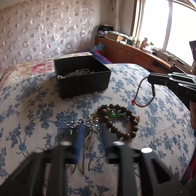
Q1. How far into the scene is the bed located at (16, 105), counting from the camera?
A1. Approx. 16.9 centimeters

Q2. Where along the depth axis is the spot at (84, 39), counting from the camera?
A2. Approx. 182.8 centimeters

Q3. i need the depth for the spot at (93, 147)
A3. Approx. 13.8 centimeters

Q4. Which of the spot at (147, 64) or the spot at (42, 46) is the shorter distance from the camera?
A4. The spot at (147, 64)

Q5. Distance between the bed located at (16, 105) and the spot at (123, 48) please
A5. Approx. 169.2 centimeters

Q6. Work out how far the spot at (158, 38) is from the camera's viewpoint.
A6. Approx. 121.0 centimeters

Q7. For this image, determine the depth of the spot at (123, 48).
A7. Approx. 143.3 centimeters

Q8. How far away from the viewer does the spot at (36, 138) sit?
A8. Approx. 12.8 centimeters

